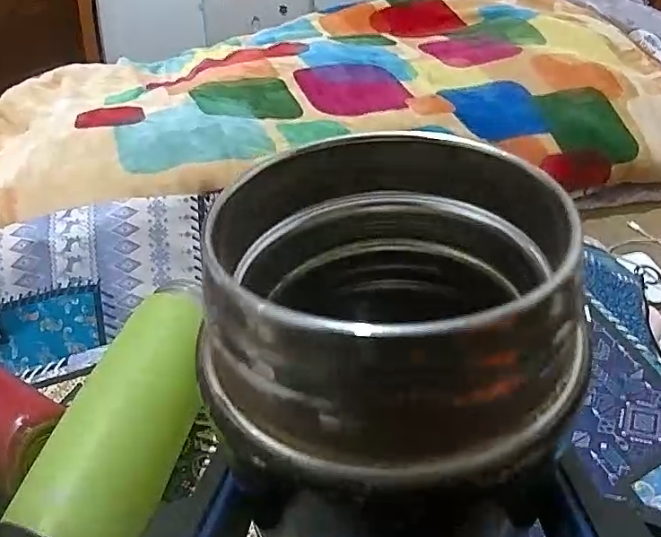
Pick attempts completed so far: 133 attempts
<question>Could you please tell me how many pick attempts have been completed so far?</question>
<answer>133 attempts</answer>
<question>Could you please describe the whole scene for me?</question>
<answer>A shiny, open metal container fills the middle of the view, close to the camera. A green cylindrical object and part of a red one lie to the left on patterned fabrics. Behind them is a cream blanket covered in colourful rounded patches.</answer>
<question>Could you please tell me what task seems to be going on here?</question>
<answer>Holding a metal container</answer>
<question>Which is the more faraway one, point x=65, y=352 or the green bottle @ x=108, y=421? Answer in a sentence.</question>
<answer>For point x=65, y=352 versus the green bottle @ x=108, y=421, the deeper object is point x=65, y=352.</answer>
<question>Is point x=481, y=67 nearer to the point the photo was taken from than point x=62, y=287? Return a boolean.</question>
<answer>false</answer>
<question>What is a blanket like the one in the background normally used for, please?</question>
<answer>It is normally used to keep someone warm, such as while sleeping.</answer>
